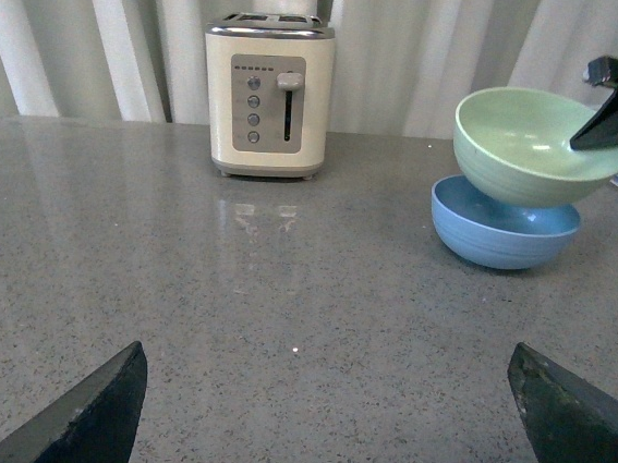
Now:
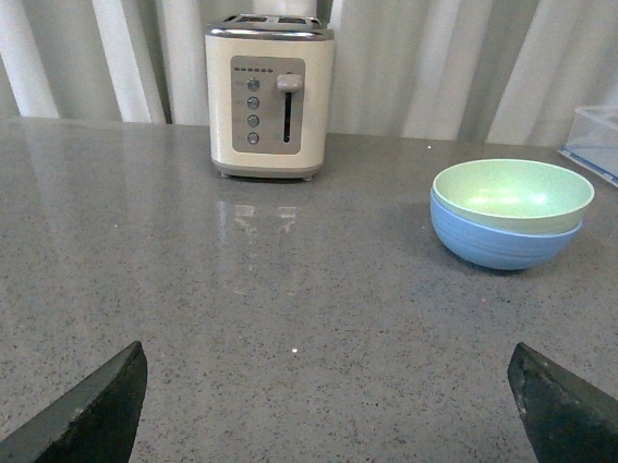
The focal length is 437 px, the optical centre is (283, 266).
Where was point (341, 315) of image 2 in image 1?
[342, 314]
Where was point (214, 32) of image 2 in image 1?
[214, 30]
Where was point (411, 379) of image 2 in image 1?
[412, 379]
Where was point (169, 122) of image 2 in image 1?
[169, 121]
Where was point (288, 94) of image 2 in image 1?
[288, 92]
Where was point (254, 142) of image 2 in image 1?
[254, 140]
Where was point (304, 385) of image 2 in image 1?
[305, 384]
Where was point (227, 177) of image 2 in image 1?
[227, 175]
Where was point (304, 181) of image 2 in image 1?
[305, 180]
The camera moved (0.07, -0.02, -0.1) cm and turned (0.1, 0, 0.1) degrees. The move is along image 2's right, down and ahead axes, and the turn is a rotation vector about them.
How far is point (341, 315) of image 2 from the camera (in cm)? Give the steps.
In image 1: (342, 314)
Lens distortion: small
Without the rotation = (342, 314) rotated by (-0.1, 0, -0.1) degrees = (342, 315)
Shift in x = 342 - 341 = 1 px, too small to triangulate
Depth by eye ~ 35.3 cm
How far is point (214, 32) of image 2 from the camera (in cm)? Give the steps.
In image 1: (214, 30)
Lens distortion: small
Without the rotation = (214, 30) rotated by (-0.1, 0, -0.1) degrees = (214, 31)
Shift in y = 31 - 32 = -1 px, too small to triangulate
Depth by eye ~ 48.7 cm
